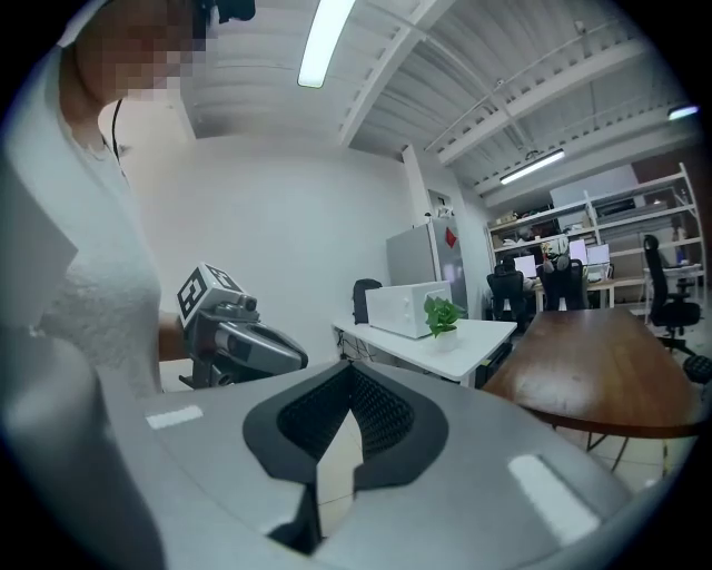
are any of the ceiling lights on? Yes, the ceiling lights are on.
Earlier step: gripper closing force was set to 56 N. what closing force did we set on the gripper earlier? It was set to 56 N.
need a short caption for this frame Gripper view of a workspace with tables and shelving
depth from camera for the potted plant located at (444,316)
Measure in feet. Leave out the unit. 1.8
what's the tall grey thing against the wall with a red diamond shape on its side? a refrigerator
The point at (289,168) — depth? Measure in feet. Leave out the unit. 4.9
